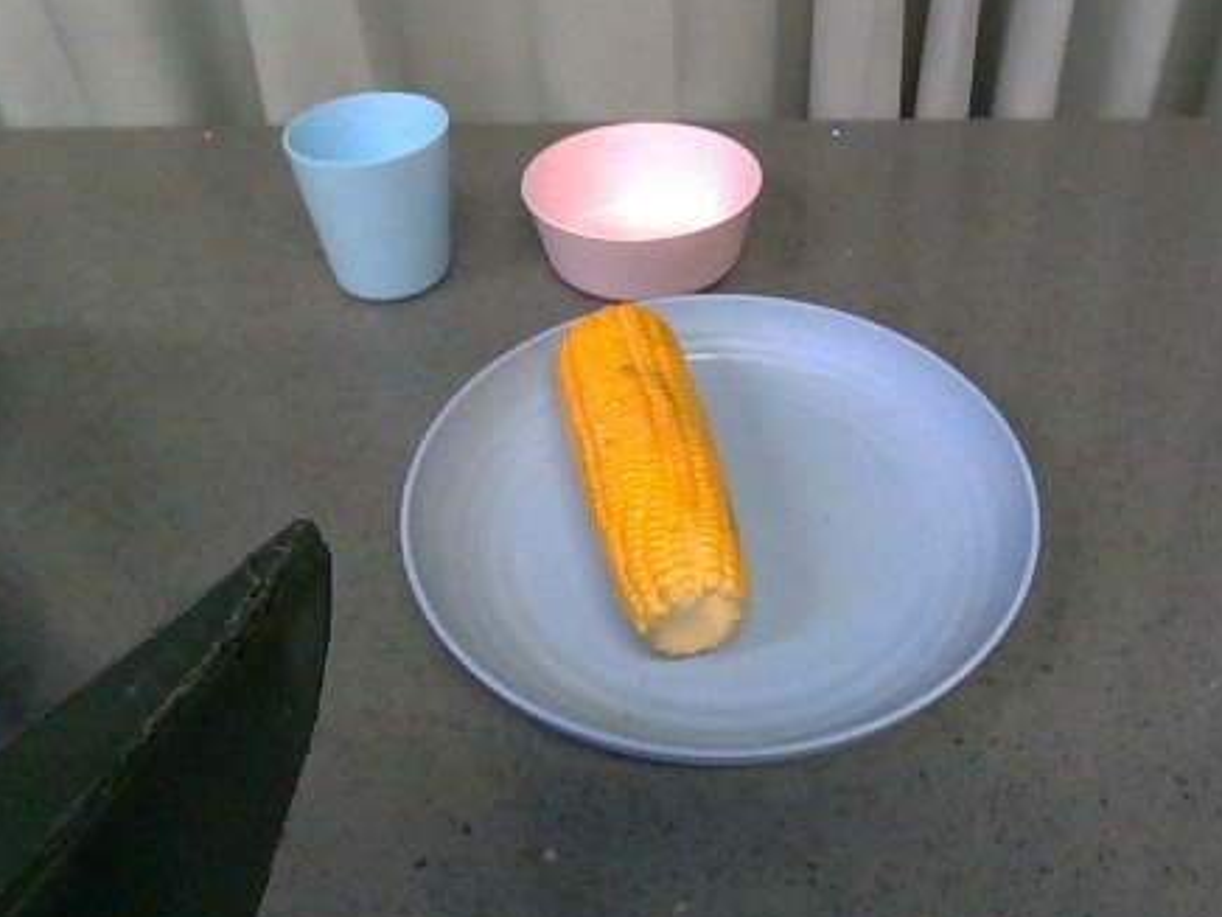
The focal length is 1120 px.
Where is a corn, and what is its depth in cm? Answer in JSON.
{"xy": [648, 464], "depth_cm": 37.2}
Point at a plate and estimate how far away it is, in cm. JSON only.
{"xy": [884, 494], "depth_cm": 41.9}
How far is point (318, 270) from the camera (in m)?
0.566
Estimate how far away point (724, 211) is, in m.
0.569
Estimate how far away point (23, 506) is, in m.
0.427
